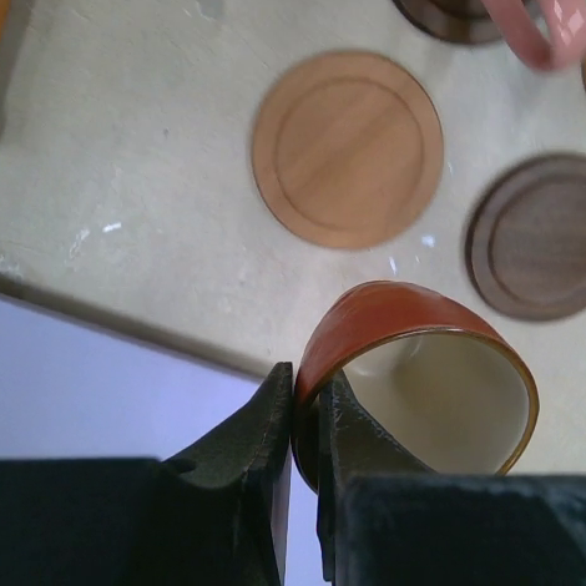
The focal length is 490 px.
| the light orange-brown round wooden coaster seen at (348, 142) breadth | 8.8cm |
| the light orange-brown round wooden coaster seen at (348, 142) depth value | 22.4cm |
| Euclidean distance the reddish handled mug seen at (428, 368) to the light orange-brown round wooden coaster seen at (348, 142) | 11.2cm |
